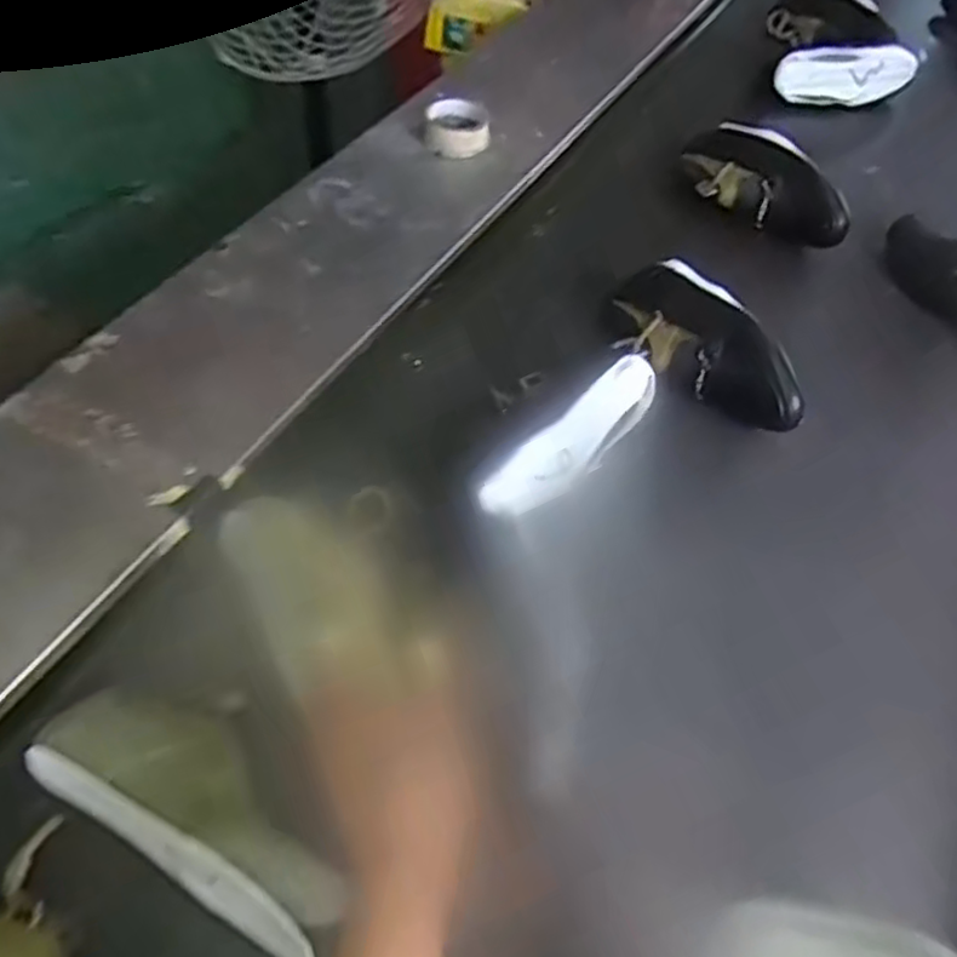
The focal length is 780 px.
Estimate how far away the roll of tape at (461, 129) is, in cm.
102.0
